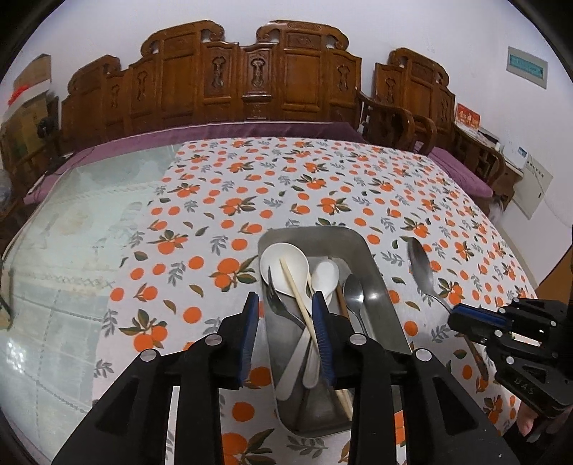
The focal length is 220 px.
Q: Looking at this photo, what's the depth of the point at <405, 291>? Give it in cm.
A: ~26.1 cm
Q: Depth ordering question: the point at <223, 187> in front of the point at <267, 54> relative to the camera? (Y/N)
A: Y
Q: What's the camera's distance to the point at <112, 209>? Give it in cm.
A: ~34.3 cm
